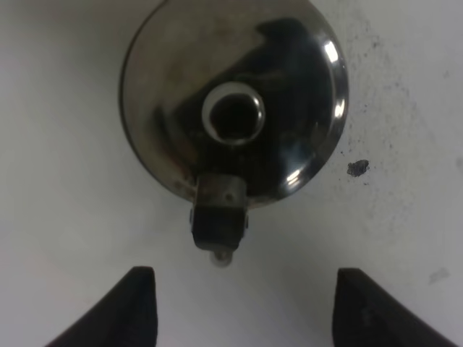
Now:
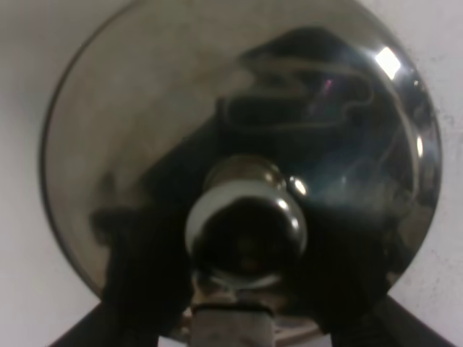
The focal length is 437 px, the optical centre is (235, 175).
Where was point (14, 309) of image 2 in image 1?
[70, 219]
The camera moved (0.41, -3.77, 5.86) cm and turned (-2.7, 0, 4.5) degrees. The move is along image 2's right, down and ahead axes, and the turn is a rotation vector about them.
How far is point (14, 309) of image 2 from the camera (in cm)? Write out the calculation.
In image 1: (70, 219)
Lens distortion: small
Corrected for the turn = (70, 219) rotated by (2.7, 0, -4.5) degrees = (74, 211)
Parallax in y = 211 − 309 = -98 px
Pixels from centre = 211 − 175 = 36 px
Depth = (focal length × move down − pixels from centre × move ahead) / parallax = (437 × (-3.77) − 36 × 5.86) / (-98) = (-1647.49 − 210.96) / (-98) = -1858.45 / (-98) = 19.0 cm
